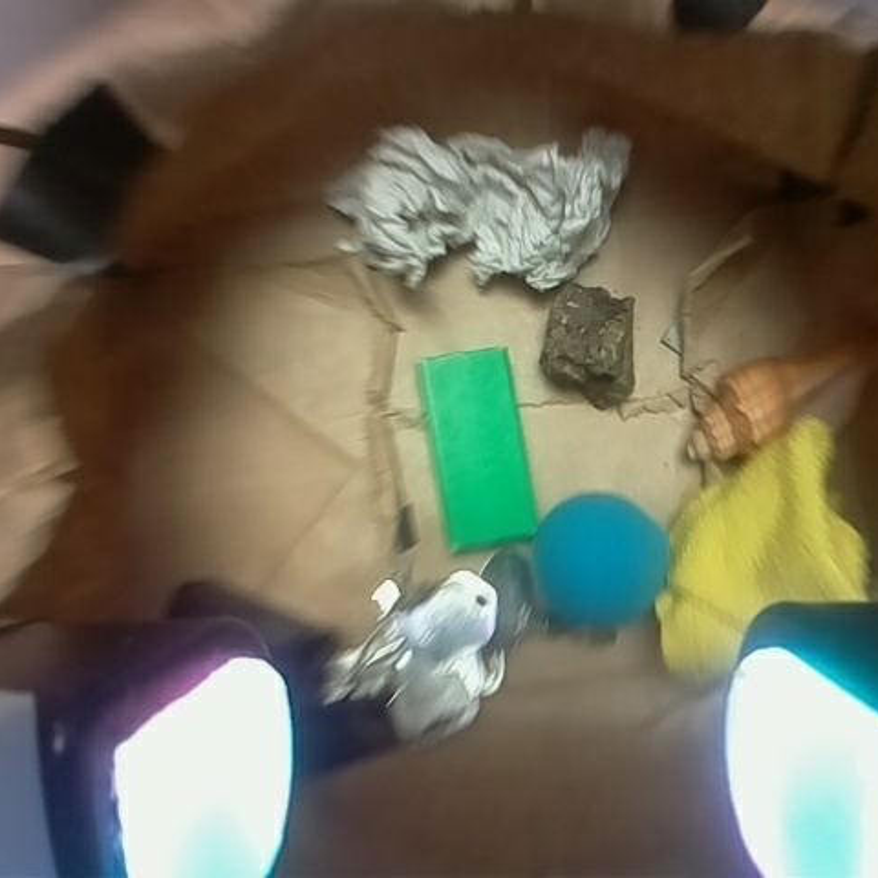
1. how far away is the paper-lined bin from the camera in this shot
20.4 centimeters
2. How long does the green block measure from end to end?
6.4 centimeters
3. How far is the green block from where the picture was taken?
19.4 centimeters
4. Teleop here, how wide is the green block so I can set the jaws?
3.1 centimeters
5. How far off is the teal ball from whoever took this picture?
17.8 centimeters
